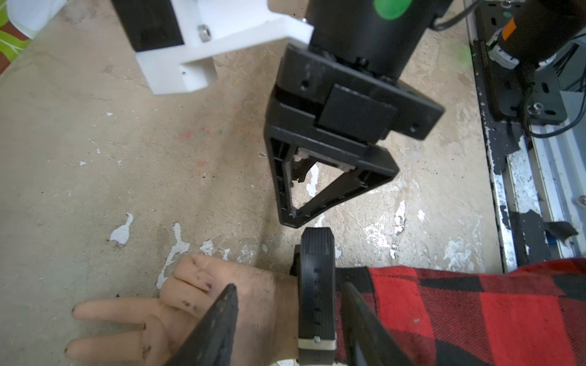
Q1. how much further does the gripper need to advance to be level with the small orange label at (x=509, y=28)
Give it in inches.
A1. The small orange label at (x=509, y=28) is 9.3 inches ahead.

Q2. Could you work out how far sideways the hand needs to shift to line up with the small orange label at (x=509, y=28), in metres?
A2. Should be 0.265 metres right.

